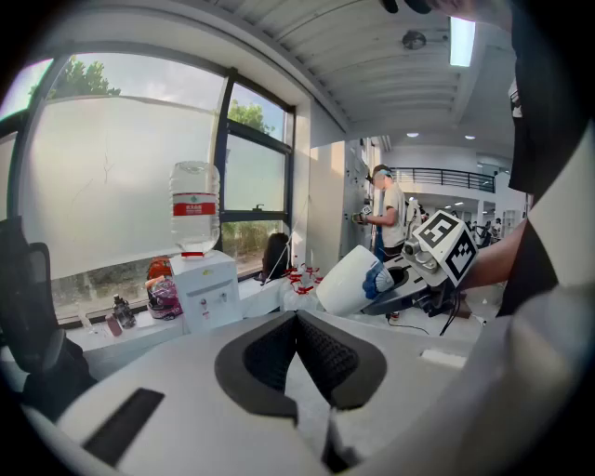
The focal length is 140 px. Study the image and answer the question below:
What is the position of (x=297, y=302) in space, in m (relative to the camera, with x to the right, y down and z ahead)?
(0.001, 0.515, 1.072)

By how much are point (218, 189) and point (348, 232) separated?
132.6 cm

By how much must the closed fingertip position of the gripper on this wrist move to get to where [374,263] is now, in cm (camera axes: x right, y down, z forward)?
(8.8, -2.2, 5.1)

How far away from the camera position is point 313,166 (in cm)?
148.3

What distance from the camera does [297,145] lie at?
1.58 meters

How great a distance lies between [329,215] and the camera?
1436mm

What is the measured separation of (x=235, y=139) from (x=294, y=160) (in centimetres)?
76.2

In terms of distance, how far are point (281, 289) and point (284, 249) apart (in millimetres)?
410

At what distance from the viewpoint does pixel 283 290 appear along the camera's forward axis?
133.6cm

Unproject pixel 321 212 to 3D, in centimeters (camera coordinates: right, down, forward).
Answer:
(26.3, -28.6, 149.3)

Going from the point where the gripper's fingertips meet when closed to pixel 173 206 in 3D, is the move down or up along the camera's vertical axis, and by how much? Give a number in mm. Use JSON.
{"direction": "up", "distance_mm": 198}

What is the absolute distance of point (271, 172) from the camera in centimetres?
150.6

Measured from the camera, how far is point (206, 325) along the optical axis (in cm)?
61.2

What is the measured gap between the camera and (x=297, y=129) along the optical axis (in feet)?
5.06

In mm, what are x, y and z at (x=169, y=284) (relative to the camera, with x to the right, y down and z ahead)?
(-841, 300, 717)

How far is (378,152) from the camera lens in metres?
5.16

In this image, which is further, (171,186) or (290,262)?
(290,262)

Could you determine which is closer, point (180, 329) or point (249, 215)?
point (180, 329)

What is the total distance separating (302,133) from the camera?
1.51 metres

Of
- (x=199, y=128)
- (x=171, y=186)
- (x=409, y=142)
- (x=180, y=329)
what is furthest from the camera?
(x=409, y=142)

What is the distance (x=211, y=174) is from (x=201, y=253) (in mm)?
386

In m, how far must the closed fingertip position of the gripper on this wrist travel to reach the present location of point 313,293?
1.06

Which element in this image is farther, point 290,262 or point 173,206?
point 290,262

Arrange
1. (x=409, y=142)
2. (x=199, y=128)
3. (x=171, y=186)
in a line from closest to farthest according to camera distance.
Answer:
1. (x=171, y=186)
2. (x=199, y=128)
3. (x=409, y=142)

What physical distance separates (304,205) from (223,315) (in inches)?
52.98

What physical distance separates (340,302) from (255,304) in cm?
121.2

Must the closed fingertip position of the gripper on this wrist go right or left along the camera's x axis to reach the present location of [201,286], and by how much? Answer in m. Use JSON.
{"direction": "left", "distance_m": 0.456}
